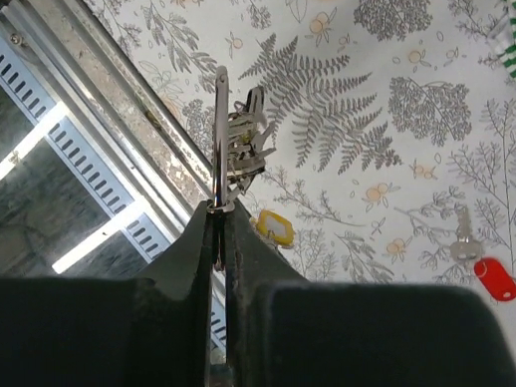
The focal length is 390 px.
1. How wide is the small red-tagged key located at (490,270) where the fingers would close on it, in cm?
2.3
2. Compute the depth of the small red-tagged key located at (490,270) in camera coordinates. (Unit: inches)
13.6
